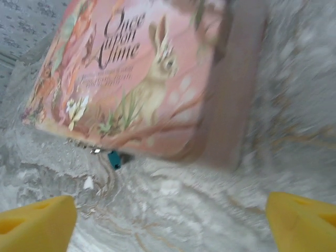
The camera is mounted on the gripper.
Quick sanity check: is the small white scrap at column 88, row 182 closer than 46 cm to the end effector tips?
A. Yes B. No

A

